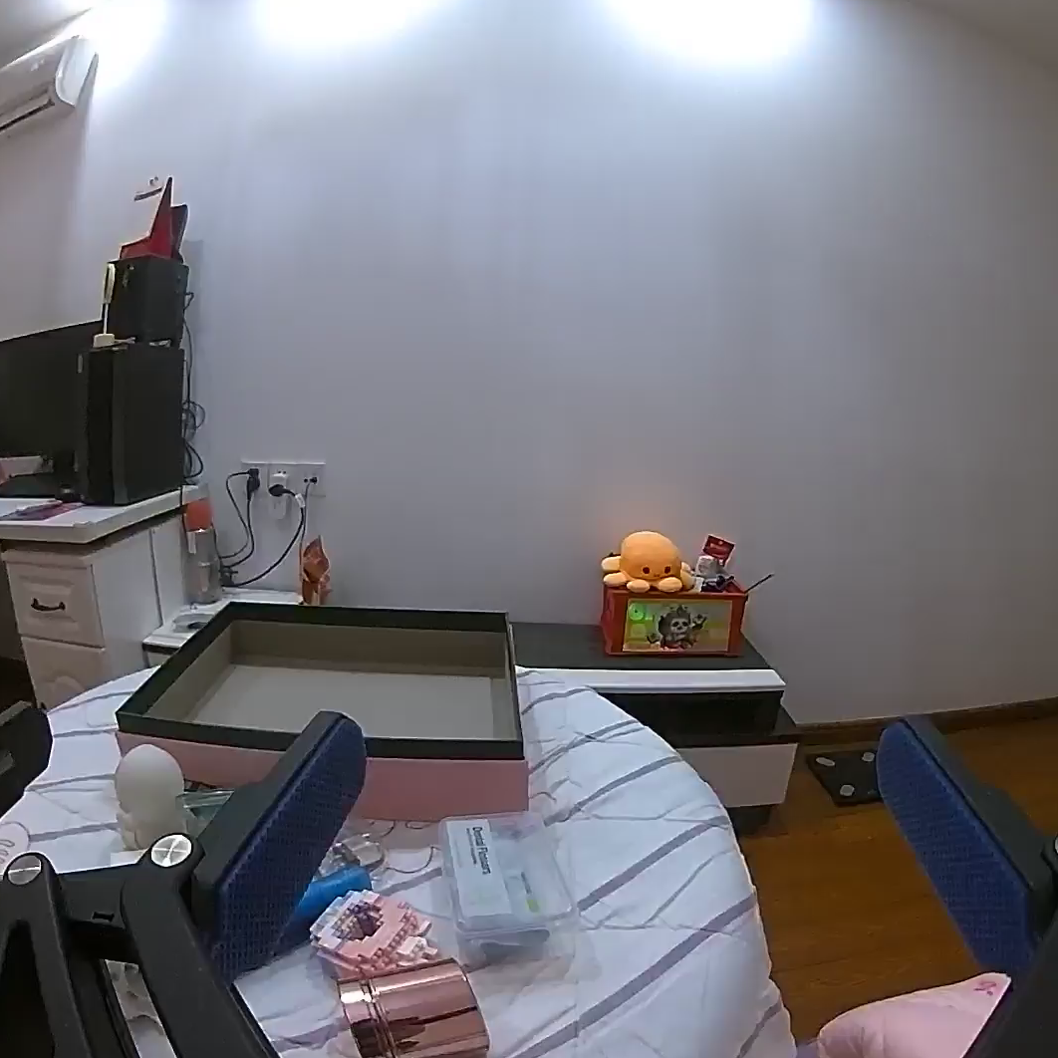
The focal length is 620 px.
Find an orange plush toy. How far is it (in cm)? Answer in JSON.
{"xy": [648, 562], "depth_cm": 138.8}
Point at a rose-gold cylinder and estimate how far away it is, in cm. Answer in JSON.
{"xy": [415, 1016], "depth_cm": 17.1}
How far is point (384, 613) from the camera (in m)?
0.54
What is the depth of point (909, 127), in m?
1.42
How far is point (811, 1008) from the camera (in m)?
0.82
